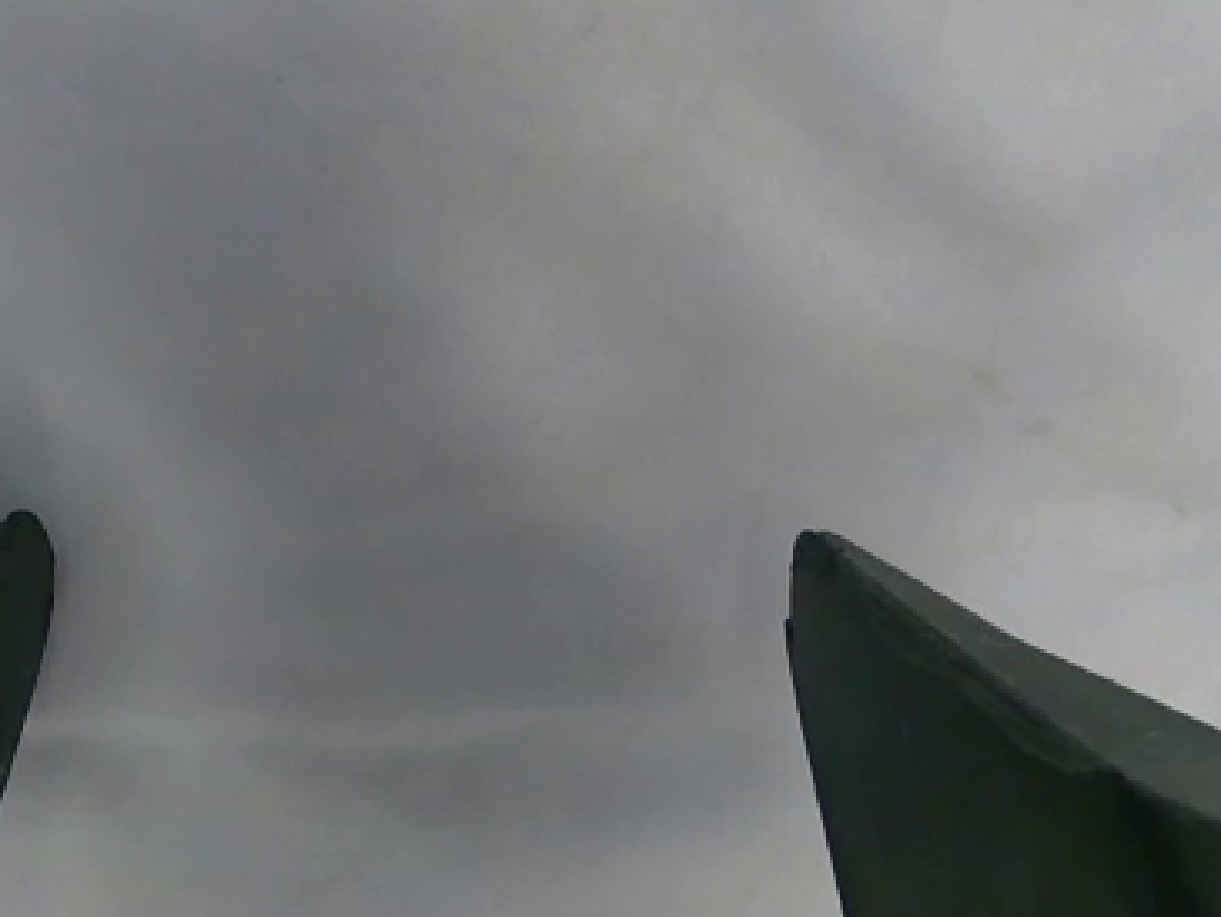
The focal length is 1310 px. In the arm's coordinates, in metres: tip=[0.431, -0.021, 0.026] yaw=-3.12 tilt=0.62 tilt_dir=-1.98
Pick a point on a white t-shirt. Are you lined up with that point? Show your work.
White t-shirt: pixel (446, 115)
Going straight down, the gripper lands at: (379, 506)
Gap right in the picture ≈ 0.008 m
Gap up in the picture ≈ 0.048 m
Picture right, in the arm's axes = (cos(yaw), sin(yaw)) = (cos(-3.12), sin(-3.12)) = (-1.000, -0.022)
Picture up, in the arm's axes = (-sin(yaw), cos(yaw)) = (0.022, -1.000)
Move = gap right * picture right + gap up * picture up = 0.008 * (-1.000, -0.022) + 0.048 * (0.022, -1.000) = (-0.007, -0.048) m
Target = tip + move = (0.431, -0.021) + (-0.007, -0.048) = (0.424, -0.069) m
Distance to move = sqrt((-0.007)^2 + (-0.048)^2) = 0.049 m
Lined up (within 0.02 m)? 0.049 >= 0.02, so no
